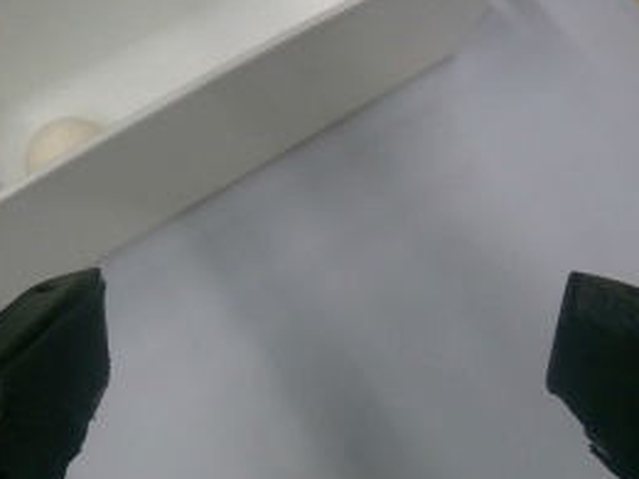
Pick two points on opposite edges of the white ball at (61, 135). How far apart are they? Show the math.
Physical size ≈ 3.0 cm
Endpoints: (25, 158), (88, 120)
Apparent size = sqrt((88 - 25)^2 + (158 - 120)^2) = 74 px
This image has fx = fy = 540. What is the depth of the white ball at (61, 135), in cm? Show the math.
Depth = focal length * physical size / apparent size = 540 * 3.0 / 74 = 21.9 cm
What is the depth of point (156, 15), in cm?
25.4
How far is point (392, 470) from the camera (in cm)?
22.3
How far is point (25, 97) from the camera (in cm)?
24.9
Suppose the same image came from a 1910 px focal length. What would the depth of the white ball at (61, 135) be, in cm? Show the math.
Depth = focal length * physical size / apparent size = 1910 * 3.0 / 74 = 77.4 cm
